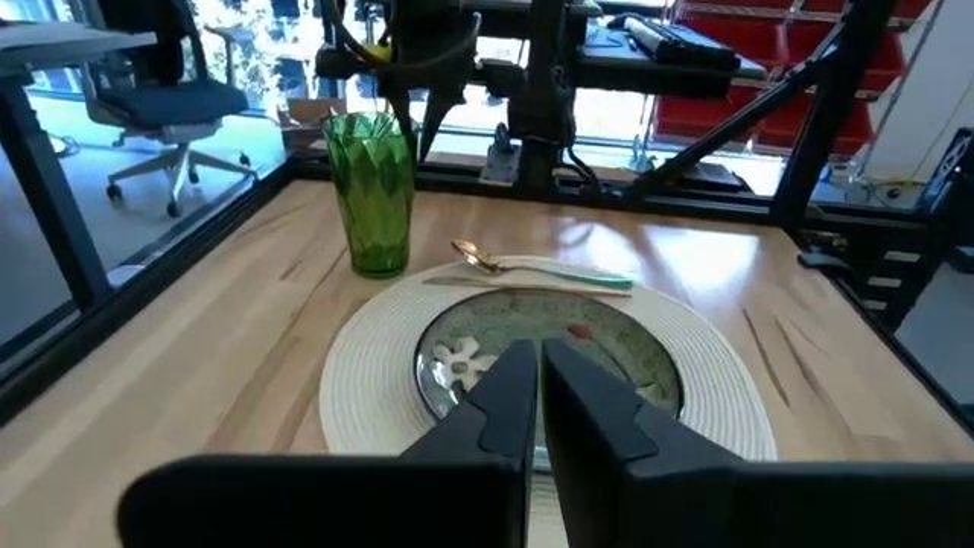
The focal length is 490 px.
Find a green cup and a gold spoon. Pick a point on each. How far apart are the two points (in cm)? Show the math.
Green cup: pixel (373, 166), depth ≈ 46.1 cm
Gold spoon: pixel (475, 256), depth ≈ 54.9 cm
Offset in the image plane ≈ 12.2 cm
Depth offset = 54.9 − 46.1 = 8.8 cm
Total distance = √(offset in the image plane² + depth offset²) = √(12.2² + 8.8²) = 15.0 cm
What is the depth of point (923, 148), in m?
2.740
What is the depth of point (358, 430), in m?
0.349
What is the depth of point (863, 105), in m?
2.755
